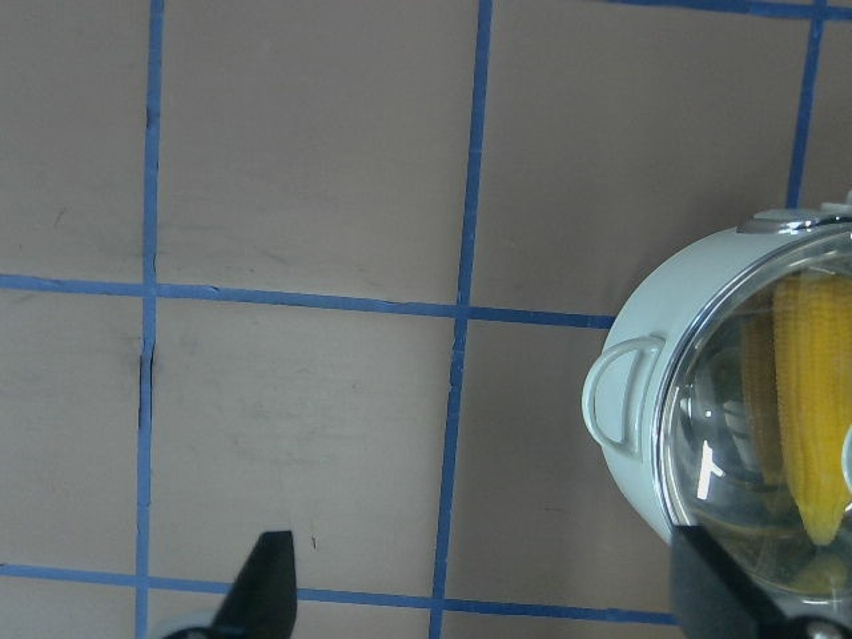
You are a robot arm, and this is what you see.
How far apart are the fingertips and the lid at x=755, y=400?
353 millimeters

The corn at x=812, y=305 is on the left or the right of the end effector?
right

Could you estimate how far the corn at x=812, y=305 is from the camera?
380 millimeters

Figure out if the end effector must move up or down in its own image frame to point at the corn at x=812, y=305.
up

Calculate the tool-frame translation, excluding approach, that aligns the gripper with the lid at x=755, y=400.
right 219 millimeters and down 28 millimeters

